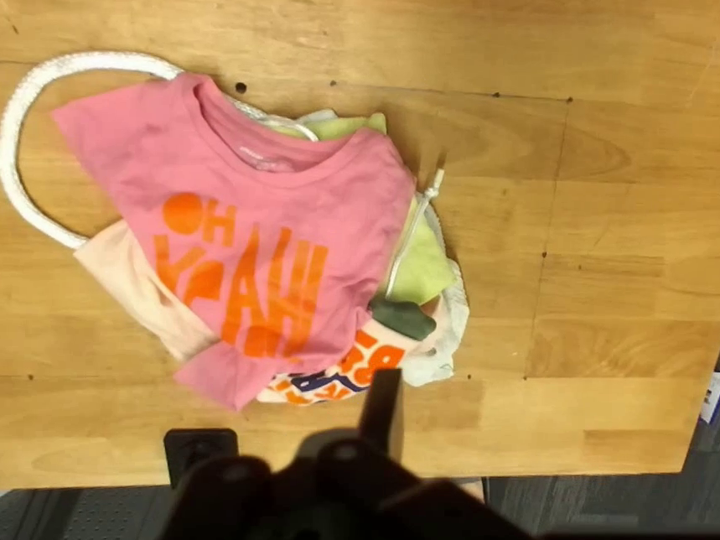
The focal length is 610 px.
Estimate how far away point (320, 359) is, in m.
0.55
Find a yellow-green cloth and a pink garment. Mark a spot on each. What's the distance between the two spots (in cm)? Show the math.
Yellow-green cloth: at (422, 279), depth ≈ 54.1 cm
Pink garment: at (262, 212), depth ≈ 51.8 cm
Gap in the image plane ≈ 14.5 cm
Depth gap = 54.1 − 51.8 = 2.3 cm
Distance = √(gap in the image plane² + depth gap²) = √(14.5² + 2.3²) = 14.7 cm
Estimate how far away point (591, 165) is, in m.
0.59
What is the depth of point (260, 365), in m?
0.57
